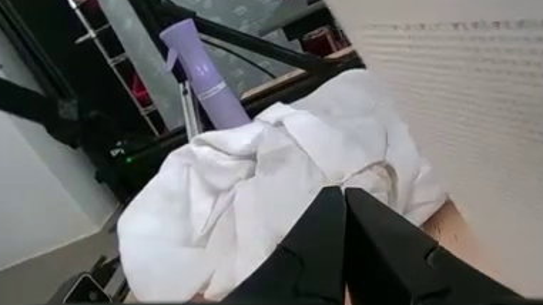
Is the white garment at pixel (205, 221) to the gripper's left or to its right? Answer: left
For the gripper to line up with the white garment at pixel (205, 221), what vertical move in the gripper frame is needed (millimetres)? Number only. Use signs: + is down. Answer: 173
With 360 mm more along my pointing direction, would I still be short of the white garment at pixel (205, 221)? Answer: no
